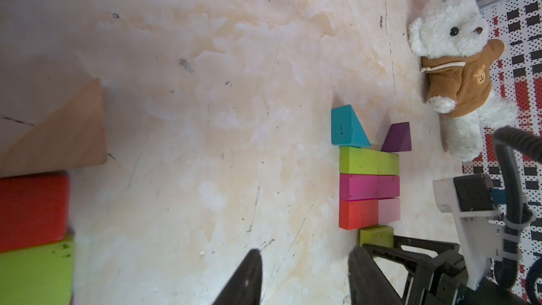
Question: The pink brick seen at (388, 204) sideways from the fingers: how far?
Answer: Right: 12 cm.

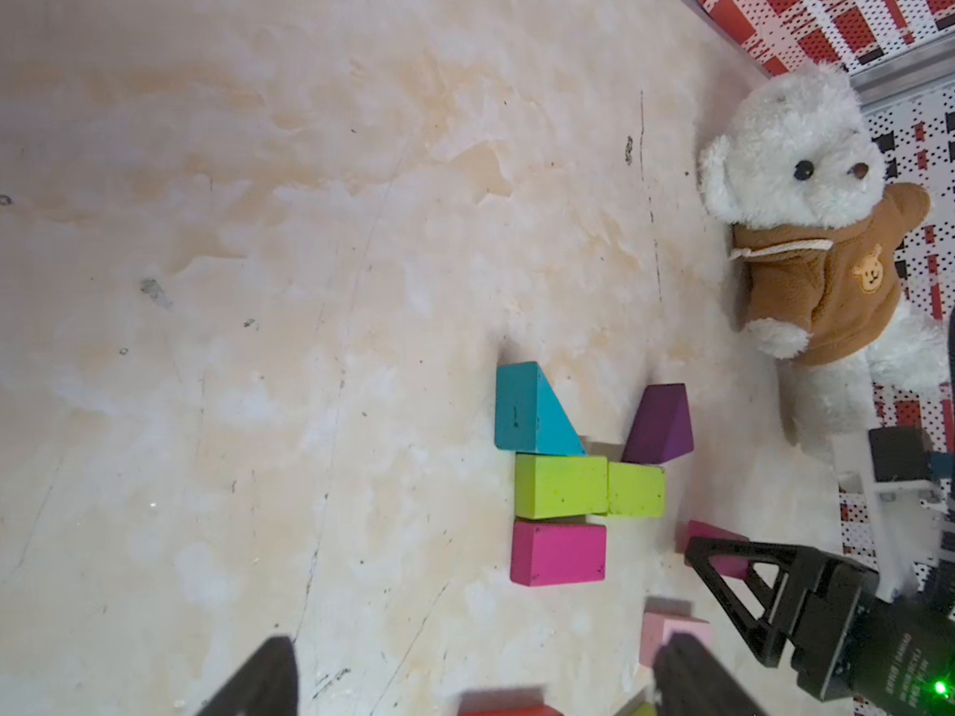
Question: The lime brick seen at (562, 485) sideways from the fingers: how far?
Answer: Right: 5 cm.

